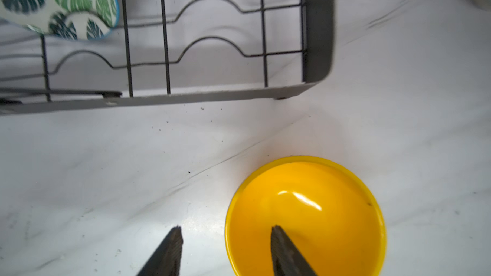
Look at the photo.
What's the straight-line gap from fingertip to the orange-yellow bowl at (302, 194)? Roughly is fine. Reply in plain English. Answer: I'd put it at 113 mm.
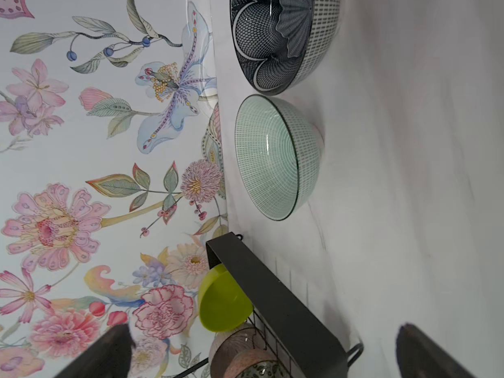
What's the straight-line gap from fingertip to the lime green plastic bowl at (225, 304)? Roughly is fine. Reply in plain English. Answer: I'd put it at 418 mm.
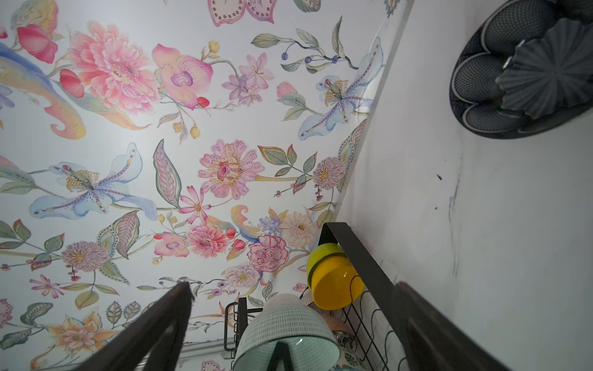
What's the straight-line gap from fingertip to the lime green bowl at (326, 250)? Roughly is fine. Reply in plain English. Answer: I'd put it at 358 mm.
